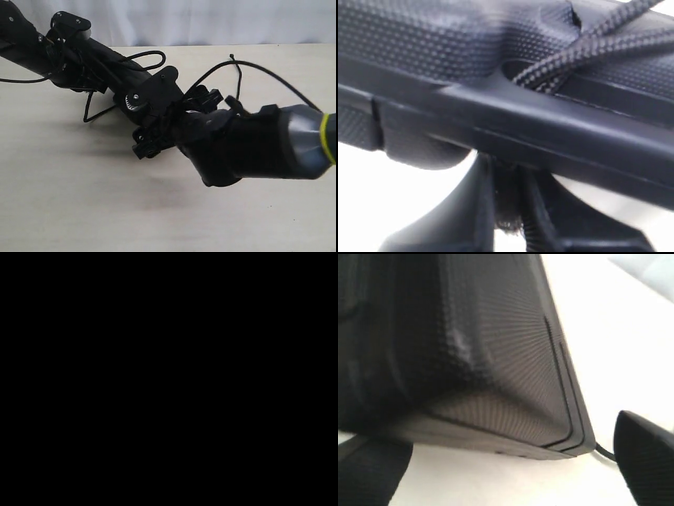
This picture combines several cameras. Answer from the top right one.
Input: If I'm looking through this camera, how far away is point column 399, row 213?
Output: 232 millimetres.
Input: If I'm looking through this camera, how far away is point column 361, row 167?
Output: 241 millimetres.
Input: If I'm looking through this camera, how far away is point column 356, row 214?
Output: 231 millimetres.
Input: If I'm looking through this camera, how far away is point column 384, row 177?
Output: 239 millimetres.
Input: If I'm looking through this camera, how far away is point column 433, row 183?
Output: 239 millimetres.
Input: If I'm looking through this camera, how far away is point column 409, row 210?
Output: 233 millimetres.
